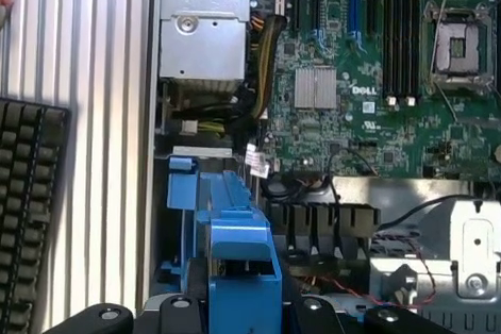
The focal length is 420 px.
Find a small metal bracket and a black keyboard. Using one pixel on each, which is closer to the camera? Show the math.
Small metal bracket: at (477, 221), depth ≈ 36.0 cm
Black keyboard: at (6, 146), depth ≈ 43.7 cm
Compare the depths: 36.0 < 43.7
Closer: small metal bracket
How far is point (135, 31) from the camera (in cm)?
47.3
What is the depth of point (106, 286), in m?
0.468
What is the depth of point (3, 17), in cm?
46.8
